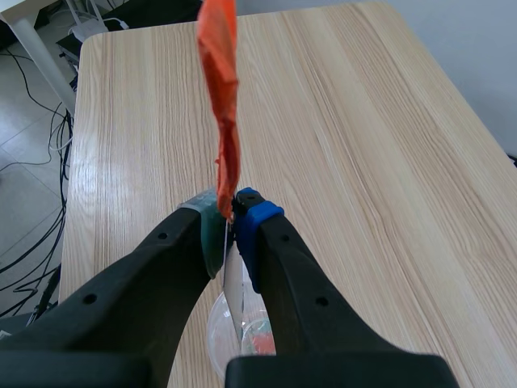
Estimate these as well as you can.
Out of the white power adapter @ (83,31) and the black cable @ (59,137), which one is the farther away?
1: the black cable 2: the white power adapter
1: the black cable
